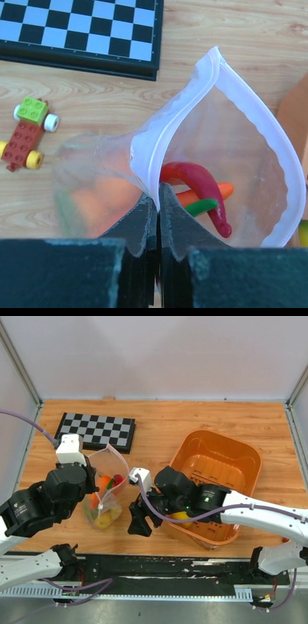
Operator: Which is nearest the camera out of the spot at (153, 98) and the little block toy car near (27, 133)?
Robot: little block toy car near (27, 133)
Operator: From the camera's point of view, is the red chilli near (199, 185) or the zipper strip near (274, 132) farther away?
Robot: red chilli
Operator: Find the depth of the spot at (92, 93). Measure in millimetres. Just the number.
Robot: 476
